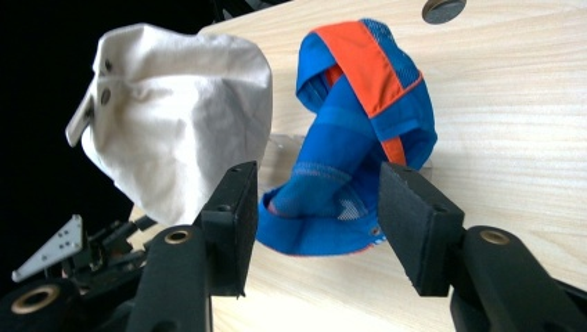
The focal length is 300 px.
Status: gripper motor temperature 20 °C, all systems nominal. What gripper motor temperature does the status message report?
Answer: 20 °C
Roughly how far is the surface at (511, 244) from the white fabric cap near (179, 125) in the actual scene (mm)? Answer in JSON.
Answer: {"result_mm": 238}
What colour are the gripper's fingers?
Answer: Black
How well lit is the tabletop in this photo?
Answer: The tabletop is brightly lit.
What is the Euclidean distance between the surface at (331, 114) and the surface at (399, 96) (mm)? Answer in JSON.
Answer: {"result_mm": 49}
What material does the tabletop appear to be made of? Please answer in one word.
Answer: Wood
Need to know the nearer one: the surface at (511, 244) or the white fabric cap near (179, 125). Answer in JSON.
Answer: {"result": "surface at (511, 244)"}
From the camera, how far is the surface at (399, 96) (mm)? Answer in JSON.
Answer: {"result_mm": 207}
